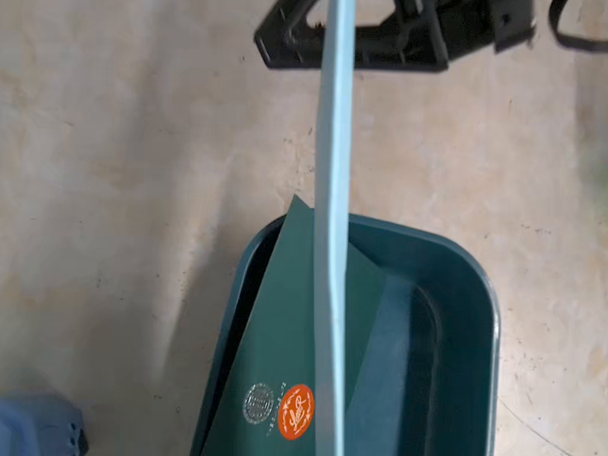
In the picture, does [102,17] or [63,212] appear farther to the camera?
[102,17]

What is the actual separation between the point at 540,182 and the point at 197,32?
336mm

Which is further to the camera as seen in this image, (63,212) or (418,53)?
(63,212)

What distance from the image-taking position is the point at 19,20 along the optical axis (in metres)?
0.388

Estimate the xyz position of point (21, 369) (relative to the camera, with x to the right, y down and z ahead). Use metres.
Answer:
(-0.195, 0.094, 0.285)

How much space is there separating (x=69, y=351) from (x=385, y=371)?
0.747ft

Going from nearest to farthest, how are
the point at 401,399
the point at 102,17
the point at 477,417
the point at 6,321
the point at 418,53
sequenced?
the point at 418,53, the point at 477,417, the point at 401,399, the point at 6,321, the point at 102,17

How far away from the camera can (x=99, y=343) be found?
0.291m

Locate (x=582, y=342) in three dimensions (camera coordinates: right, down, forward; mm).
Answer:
(227, 87, 291)

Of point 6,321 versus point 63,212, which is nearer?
point 6,321

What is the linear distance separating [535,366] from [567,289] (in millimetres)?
70

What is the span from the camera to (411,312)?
29.6cm

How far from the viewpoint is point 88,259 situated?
31.2cm

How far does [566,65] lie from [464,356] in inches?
12.06

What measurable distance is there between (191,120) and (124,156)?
0.198 feet

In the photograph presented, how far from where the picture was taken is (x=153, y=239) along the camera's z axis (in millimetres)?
318

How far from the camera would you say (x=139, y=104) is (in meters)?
0.359

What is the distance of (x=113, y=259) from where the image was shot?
1.025ft

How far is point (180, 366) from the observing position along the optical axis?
0.935ft

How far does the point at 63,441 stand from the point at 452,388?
0.835 feet

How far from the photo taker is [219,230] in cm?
32.1

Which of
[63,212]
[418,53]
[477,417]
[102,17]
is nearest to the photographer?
[418,53]

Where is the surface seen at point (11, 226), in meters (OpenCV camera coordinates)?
(-0.219, 0.001, 0.321)
